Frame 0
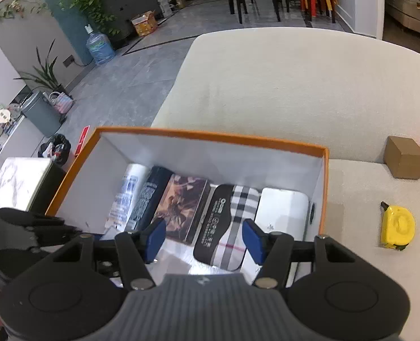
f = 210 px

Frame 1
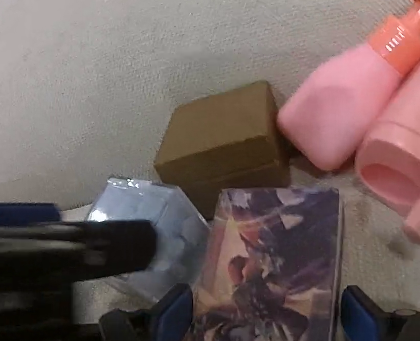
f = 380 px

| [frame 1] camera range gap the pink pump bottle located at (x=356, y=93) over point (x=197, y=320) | 5.0 centimeters |
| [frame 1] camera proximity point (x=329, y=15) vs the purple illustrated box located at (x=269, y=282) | The purple illustrated box located at (x=269, y=282) |
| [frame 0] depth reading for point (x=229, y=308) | 4.7 centimeters |
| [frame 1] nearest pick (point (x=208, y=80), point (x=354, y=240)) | Point (x=354, y=240) |
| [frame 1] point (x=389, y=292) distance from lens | 15.6 centimeters |
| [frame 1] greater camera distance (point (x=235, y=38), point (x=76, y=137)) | Point (x=76, y=137) |
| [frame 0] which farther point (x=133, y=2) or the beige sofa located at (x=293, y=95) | Point (x=133, y=2) |
